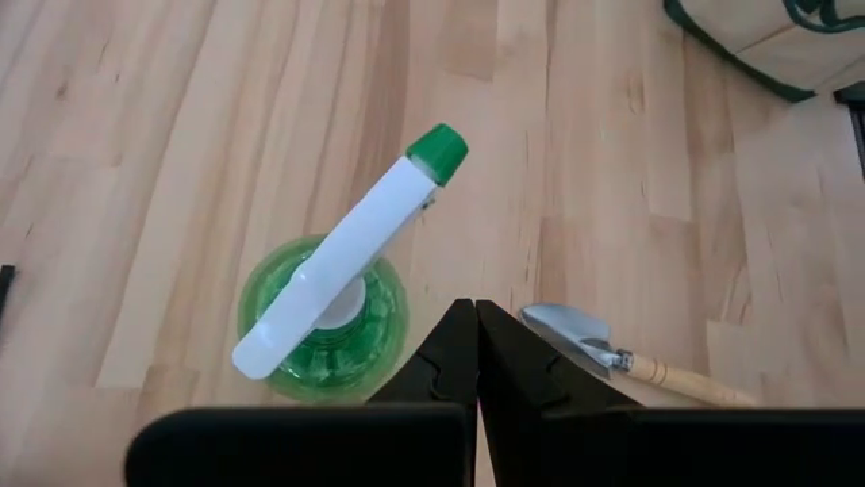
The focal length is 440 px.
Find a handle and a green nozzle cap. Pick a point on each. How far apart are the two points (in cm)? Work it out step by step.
Handle: at (650, 371), depth ≈ 29.5 cm
Green nozzle cap: at (437, 150), depth ≈ 12.9 cm
Offset in the image plane ≈ 18.3 cm
Depth offset = 29.5 − 12.9 = 16.6 cm
Total distance = √(offset in the image plane² + depth offset²) = √(18.3² + 16.6²) = 24.7 cm
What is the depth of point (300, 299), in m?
0.127
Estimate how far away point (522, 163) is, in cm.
33.2
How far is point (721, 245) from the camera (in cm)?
35.6
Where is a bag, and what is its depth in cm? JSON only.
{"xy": [791, 39], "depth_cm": 35.4}
